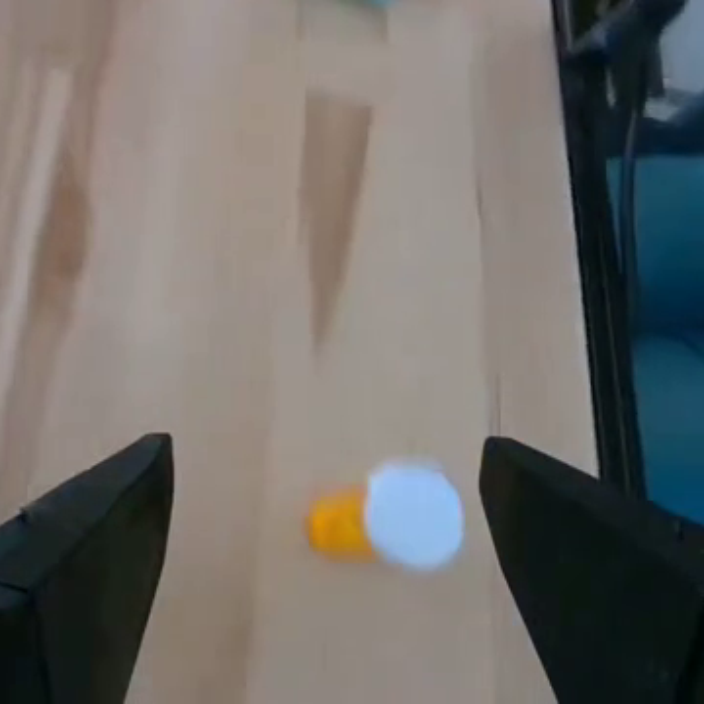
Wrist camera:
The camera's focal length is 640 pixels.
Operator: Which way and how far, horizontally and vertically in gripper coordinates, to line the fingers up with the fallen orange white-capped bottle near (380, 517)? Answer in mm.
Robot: It's 15 mm right and 40 mm down in the gripper's frame.
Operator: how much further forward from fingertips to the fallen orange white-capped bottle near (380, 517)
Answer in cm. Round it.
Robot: 4 cm forward.
